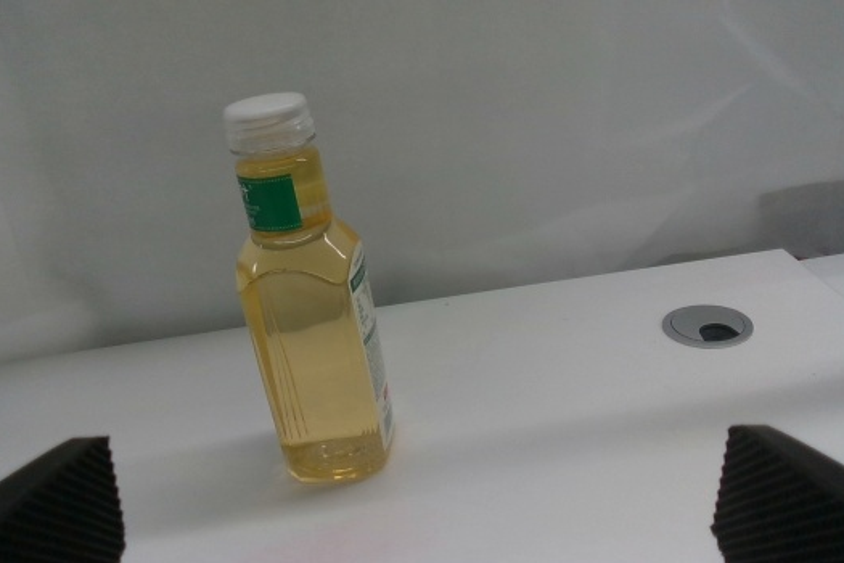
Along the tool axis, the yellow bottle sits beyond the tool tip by 21.5 centimeters.
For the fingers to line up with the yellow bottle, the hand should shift 4.6 centimeters left.
